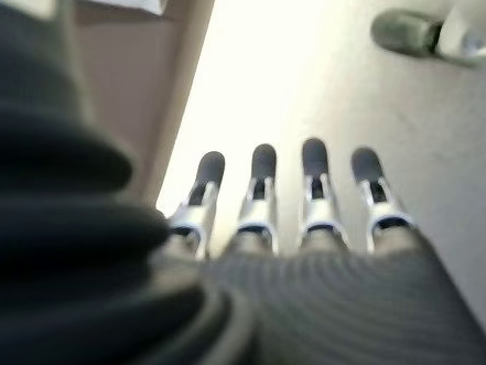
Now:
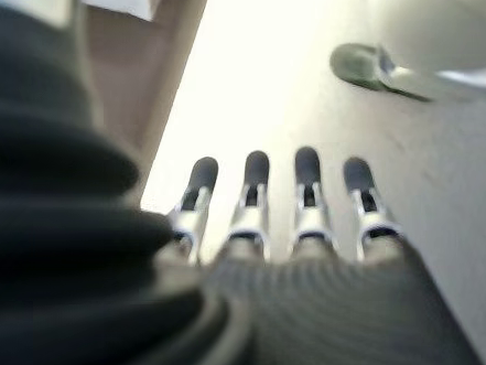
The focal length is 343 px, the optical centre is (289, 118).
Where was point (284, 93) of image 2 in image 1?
[295, 80]
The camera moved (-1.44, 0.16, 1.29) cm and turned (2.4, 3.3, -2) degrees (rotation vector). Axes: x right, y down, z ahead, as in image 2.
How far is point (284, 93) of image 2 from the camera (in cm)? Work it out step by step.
Same point in image 1: (295, 80)
Lens distortion: small
Corrected for the turn = (295, 80) rotated by (-2.4, -3.3, 2) degrees = (276, 94)
Shift in x = 276 - 284 = -8 px, too small to triangulate
Depth ≈ 57.8 cm
